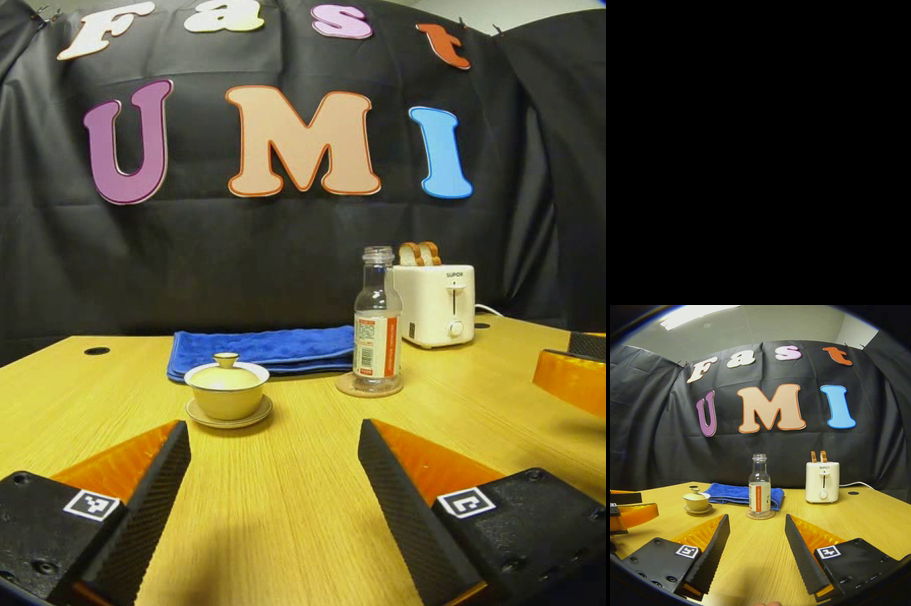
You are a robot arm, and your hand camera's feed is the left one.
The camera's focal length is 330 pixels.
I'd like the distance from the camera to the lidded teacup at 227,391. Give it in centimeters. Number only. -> 28.2
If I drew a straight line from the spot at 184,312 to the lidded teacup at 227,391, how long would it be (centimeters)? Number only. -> 46.1
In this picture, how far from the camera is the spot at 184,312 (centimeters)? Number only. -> 69.4
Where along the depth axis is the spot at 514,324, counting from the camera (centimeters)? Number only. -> 68.5
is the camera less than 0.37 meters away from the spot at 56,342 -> No
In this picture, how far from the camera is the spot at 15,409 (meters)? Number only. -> 0.260
